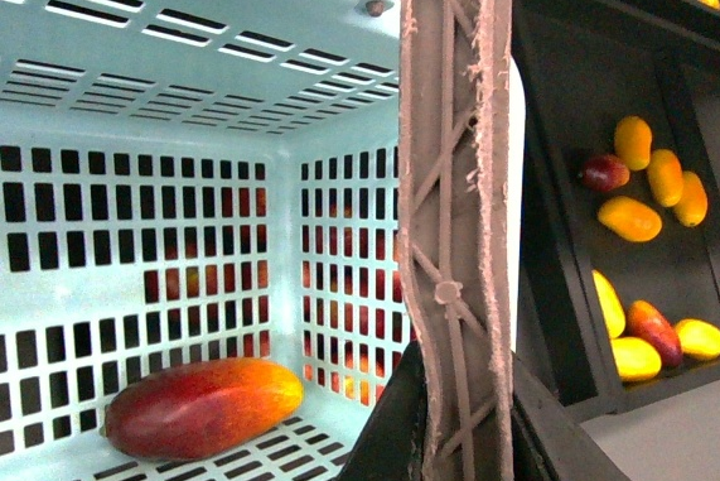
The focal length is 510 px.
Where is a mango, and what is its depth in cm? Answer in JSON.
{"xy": [203, 408], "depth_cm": 30.2}
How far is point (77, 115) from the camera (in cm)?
27.9
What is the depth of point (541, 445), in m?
0.068
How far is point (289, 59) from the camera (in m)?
0.221
